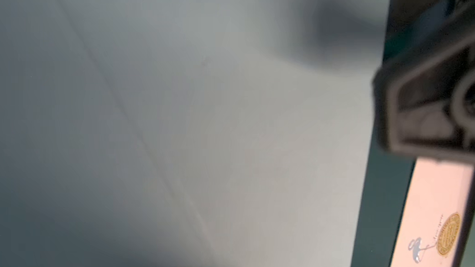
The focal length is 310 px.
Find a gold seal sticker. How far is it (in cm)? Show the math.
Position in the image: (449, 231)
Edge pixels: (441, 254), (455, 213)
Span in pixels = √((455 − 441)² + (254 − 213)²) = 43 px
Real span ≈ 2.3 cm
Depth = focal length × real span ÷ span in pixels = 310 × 2.3 ÷ 43 = 16.6 cm
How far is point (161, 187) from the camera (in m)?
0.064
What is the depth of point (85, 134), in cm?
5.3
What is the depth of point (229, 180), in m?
0.073
